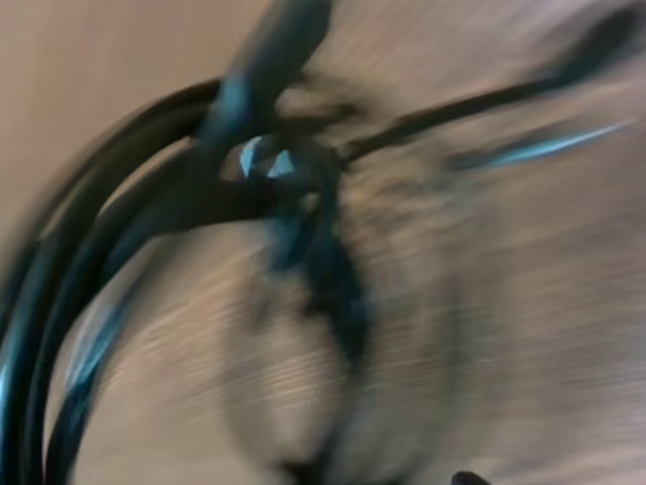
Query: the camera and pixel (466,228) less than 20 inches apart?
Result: Yep
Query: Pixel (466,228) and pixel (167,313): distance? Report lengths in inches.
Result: About 12.6 inches
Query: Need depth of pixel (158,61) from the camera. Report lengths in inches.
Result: About 17.7 inches
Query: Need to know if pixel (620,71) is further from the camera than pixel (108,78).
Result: Nope
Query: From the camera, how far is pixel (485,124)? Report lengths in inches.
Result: About 10.6 inches
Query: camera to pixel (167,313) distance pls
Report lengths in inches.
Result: About 20.7 inches
